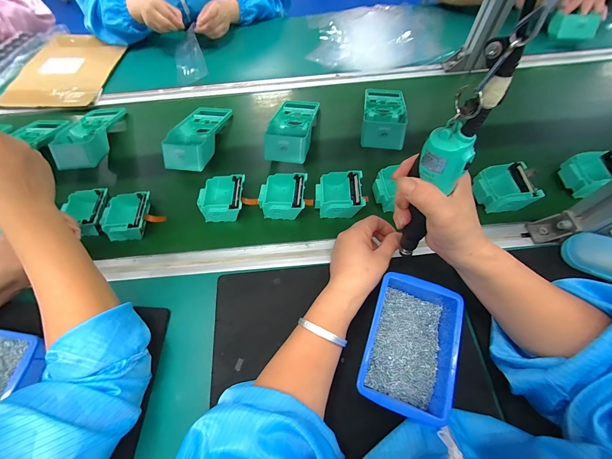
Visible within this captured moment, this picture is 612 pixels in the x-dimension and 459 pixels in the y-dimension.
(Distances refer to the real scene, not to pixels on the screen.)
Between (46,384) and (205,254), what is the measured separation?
0.229m

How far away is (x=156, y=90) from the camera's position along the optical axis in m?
0.662

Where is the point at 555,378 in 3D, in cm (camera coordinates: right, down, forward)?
(24.5, 14.7, 26.5)

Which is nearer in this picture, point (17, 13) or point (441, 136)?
point (441, 136)

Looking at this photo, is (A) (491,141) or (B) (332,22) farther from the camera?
(B) (332,22)

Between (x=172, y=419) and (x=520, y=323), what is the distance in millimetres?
428

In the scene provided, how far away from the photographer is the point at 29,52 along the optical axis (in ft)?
2.451

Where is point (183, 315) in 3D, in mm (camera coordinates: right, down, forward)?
(-177, 124, 392)

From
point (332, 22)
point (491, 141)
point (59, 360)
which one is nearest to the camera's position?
point (59, 360)

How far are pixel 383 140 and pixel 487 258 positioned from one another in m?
0.293

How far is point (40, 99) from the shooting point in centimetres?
65.8

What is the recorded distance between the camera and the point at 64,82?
2.260 feet

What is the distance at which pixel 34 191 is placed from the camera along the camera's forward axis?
30.3 centimetres

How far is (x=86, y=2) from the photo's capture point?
28.20 inches

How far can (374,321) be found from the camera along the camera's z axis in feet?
1.068

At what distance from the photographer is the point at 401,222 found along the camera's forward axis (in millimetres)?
311

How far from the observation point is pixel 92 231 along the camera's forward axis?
467 millimetres

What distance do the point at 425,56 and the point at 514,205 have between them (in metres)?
0.429

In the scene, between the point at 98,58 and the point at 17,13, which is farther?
the point at 17,13

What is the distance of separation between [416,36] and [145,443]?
3.103 feet

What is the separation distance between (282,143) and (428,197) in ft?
1.041

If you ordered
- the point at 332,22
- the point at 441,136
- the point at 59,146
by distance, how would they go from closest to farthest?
the point at 441,136 < the point at 59,146 < the point at 332,22

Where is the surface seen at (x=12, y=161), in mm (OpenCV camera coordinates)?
(-315, -73, 289)
